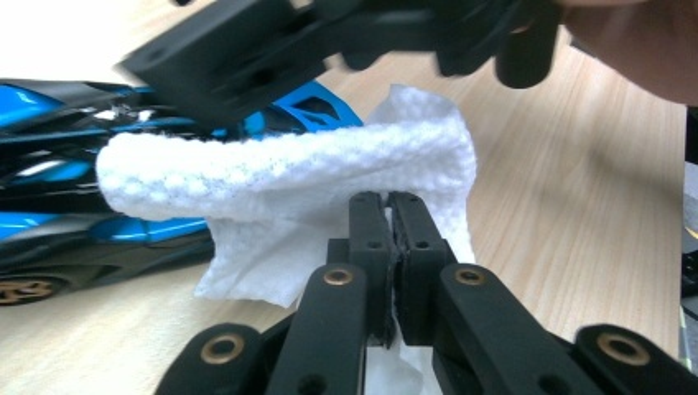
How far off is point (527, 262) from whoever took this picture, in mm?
156 millimetres
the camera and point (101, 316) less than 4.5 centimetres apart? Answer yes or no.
No
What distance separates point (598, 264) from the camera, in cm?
16.5 centimetres
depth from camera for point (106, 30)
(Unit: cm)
16.5 centimetres
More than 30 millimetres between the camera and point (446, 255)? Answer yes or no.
Yes
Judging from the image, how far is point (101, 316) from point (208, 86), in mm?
81 millimetres
